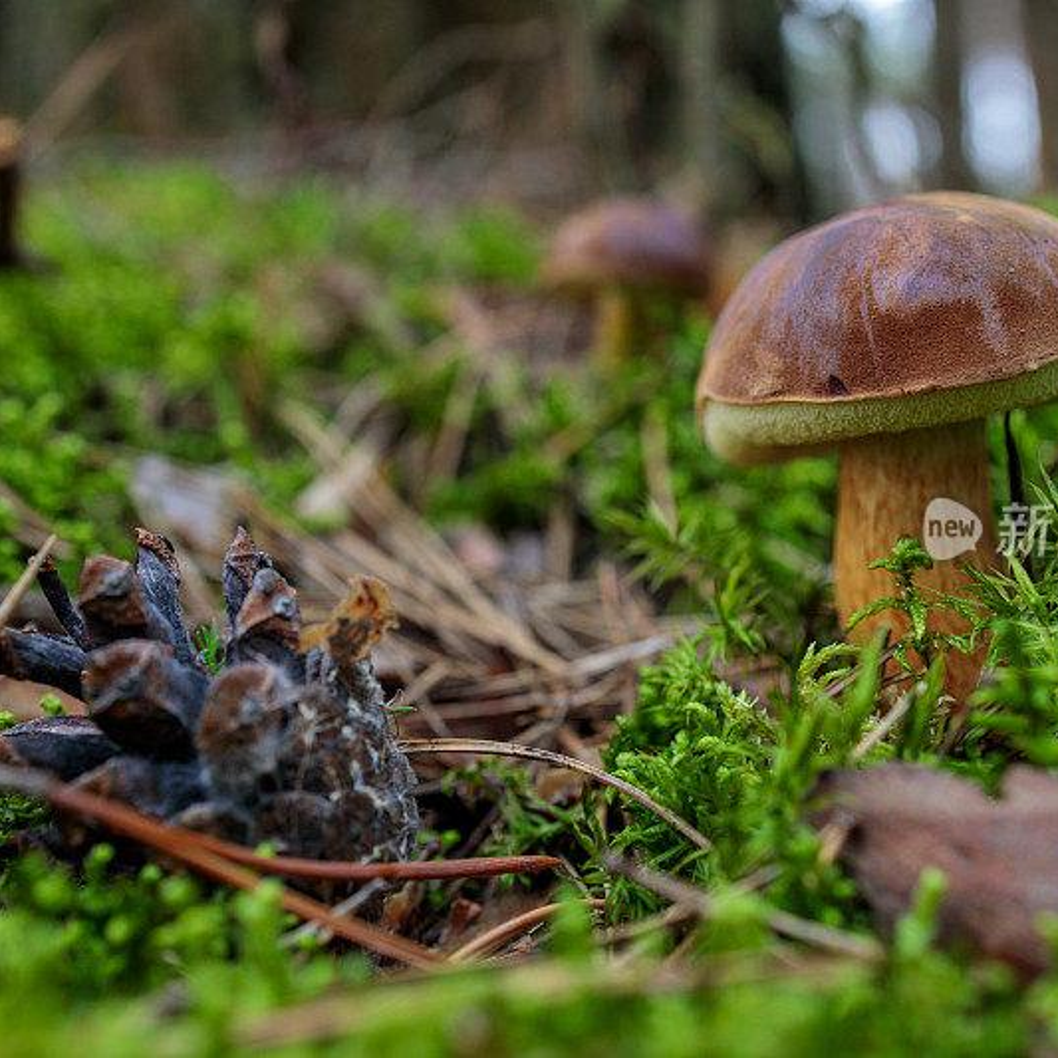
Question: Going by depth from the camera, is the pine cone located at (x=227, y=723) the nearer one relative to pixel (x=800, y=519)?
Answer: yes

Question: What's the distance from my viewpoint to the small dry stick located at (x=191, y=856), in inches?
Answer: About 4.9 inches from the camera.

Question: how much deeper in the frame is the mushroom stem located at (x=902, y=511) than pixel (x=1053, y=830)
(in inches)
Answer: It's 2.9 inches deeper.

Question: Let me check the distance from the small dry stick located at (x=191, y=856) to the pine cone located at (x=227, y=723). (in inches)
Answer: Around 0.6 inches.

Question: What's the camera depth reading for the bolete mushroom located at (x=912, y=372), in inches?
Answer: 6.0 inches, roughly.

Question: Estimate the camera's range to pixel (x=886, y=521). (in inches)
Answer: The depth is 7.4 inches.

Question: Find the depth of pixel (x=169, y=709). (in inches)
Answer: It's 5.1 inches away.

